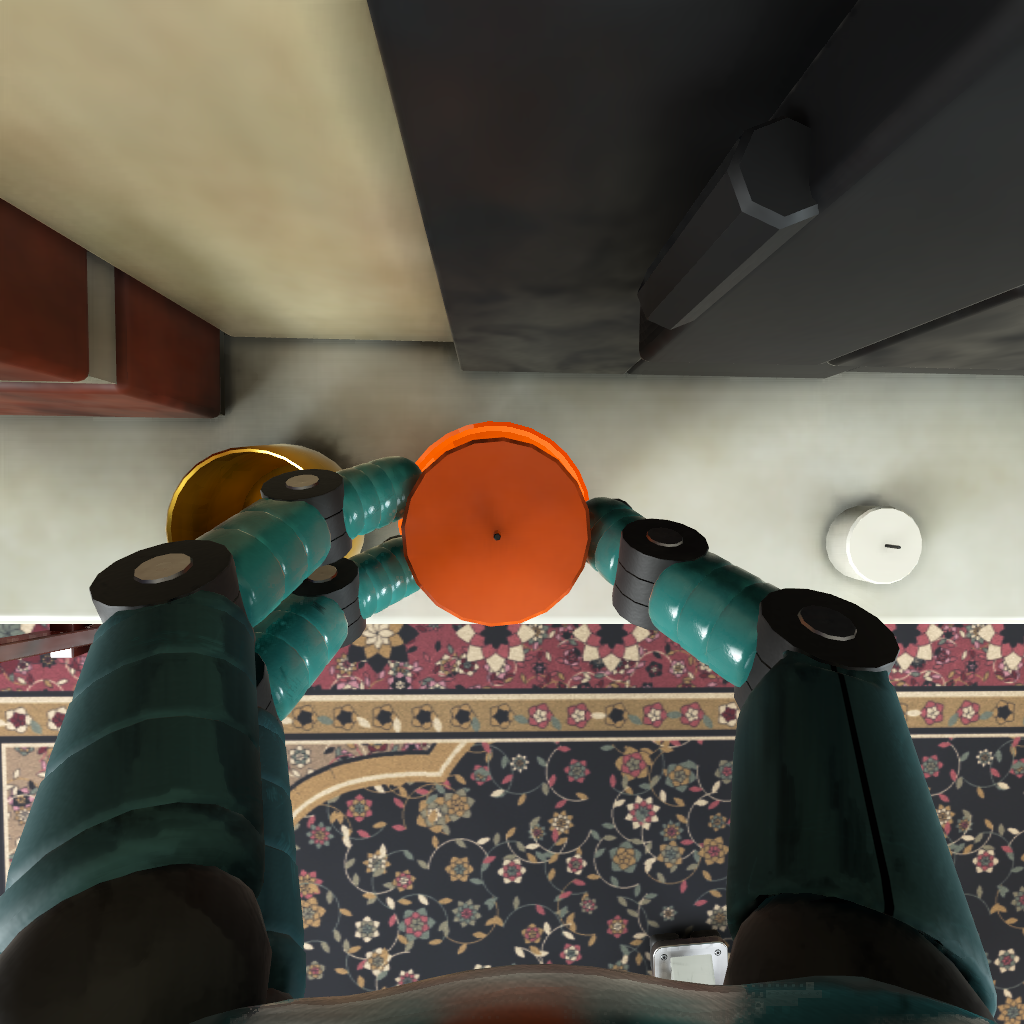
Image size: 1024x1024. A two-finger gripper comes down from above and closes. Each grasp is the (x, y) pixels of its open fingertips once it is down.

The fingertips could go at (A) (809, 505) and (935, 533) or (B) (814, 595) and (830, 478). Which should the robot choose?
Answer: A

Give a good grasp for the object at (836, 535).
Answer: [[857, 601], [876, 484]]

